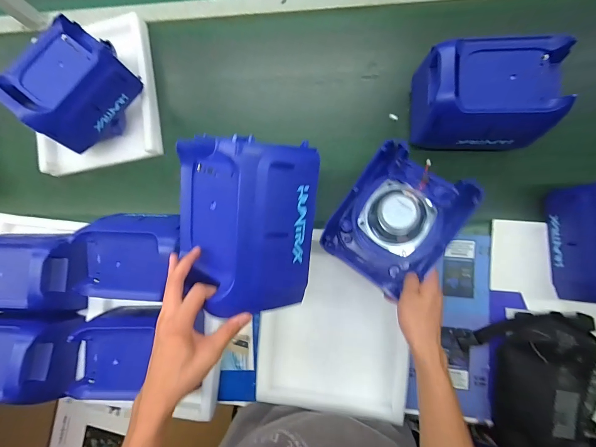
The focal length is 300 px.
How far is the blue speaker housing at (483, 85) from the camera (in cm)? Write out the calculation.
Endpoints: (410, 95), (576, 95)
Actual size: about 30.0 cm
Size in the image = 576 - 410 = 166 px
Depth = focal length * actual size / size in the image = 300 * 30.0 / 166 = 54.2 cm
